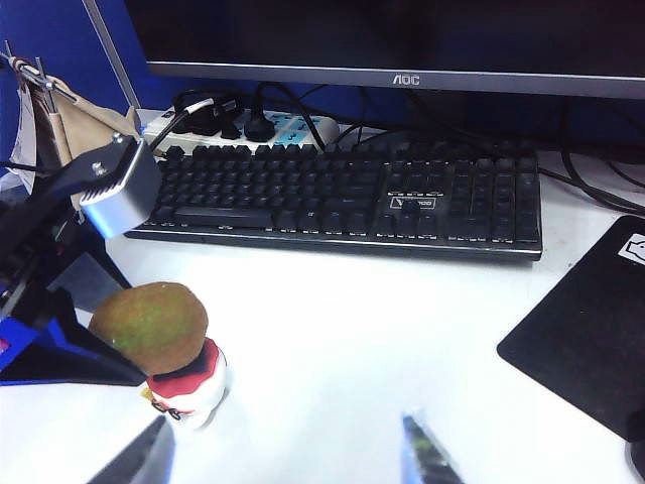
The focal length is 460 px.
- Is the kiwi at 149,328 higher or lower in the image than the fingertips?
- In the image, the kiwi at 149,328 appears higher than the fingertips.
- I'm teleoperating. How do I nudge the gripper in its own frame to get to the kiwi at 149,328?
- Using the gripper's own axes, the move from the fingertips to the kiwi at 149,328 is 0.100 m left, 0.105 m down and 0.141 m forward.
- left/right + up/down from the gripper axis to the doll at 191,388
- It's 0.086 m left and 0.166 m down in the gripper's frame.
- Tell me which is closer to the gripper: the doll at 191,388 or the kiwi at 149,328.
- It's the kiwi that's closer.
